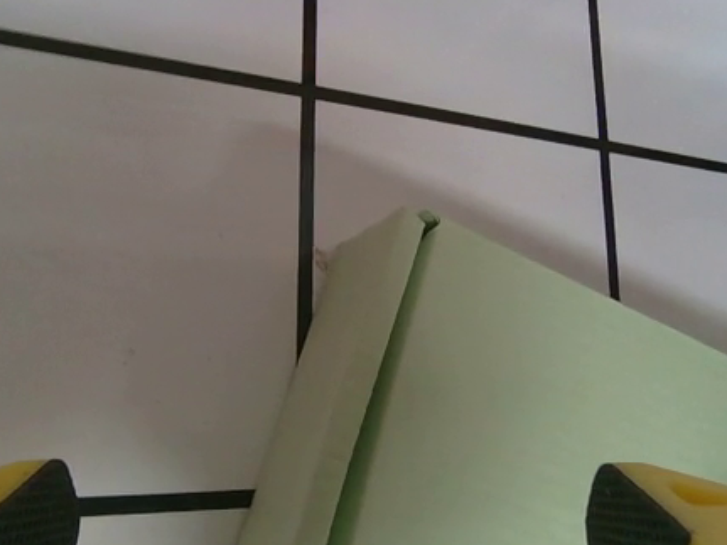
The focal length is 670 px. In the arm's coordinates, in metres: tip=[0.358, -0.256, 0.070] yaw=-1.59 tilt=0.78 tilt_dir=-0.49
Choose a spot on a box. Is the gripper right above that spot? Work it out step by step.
Box: pixel (545, 449)
Spot straight below the gripper: (217, 456)
Error right in the image: about 0.056 m
Error up in the image: about 0.003 m
Image right, in the arm's axes = (cos(yaw), sin(yaw)) = (cos(-1.59), sin(-1.59)) = (-0.019, -1.000)
Image up, in the arm's axes = (-sin(yaw), cos(yaw)) = (1.000, -0.019)
Move = error right * image right + error up * image up = 0.056 * (-0.019, -1.000) + 0.003 * (1.000, -0.019) = (0.002, -0.056) m
Goal = tip + move = (0.358, -0.256) + (0.002, -0.056) = (0.360, -0.312) m
Length of the move = sqrt(0.002^2 + (-0.056)^2) = 0.056 m
Lined up (within 0.02 m)? 0.056 >= 0.02, so no
